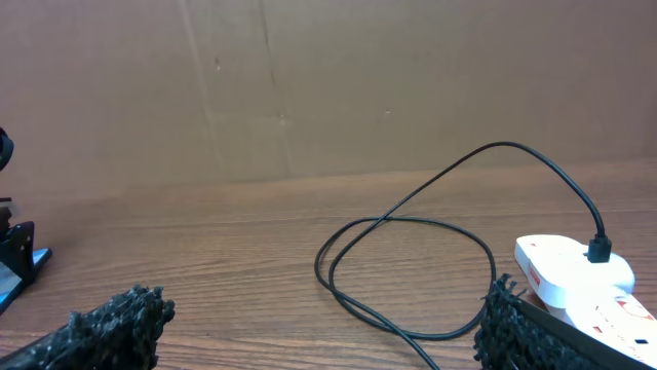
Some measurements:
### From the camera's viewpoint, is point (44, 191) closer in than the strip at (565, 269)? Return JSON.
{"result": false}

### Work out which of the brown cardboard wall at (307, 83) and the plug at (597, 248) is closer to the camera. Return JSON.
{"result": "plug"}

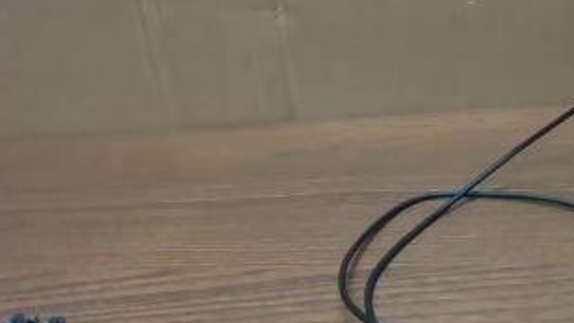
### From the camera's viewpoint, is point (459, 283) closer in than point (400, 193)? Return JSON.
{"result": true}

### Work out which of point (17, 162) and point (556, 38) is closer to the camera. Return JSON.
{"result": "point (556, 38)"}

